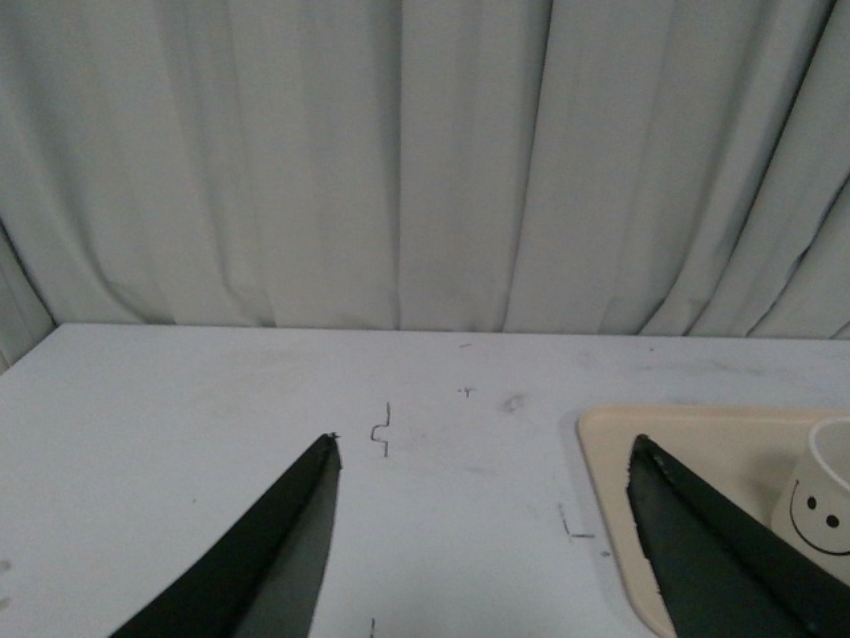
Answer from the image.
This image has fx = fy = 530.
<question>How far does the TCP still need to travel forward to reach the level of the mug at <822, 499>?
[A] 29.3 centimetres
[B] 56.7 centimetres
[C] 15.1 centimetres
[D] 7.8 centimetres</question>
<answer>[C] 15.1 centimetres</answer>
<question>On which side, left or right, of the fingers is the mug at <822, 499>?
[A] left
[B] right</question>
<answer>[B] right</answer>
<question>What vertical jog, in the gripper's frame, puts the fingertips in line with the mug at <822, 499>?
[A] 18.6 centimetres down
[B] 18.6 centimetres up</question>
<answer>[A] 18.6 centimetres down</answer>
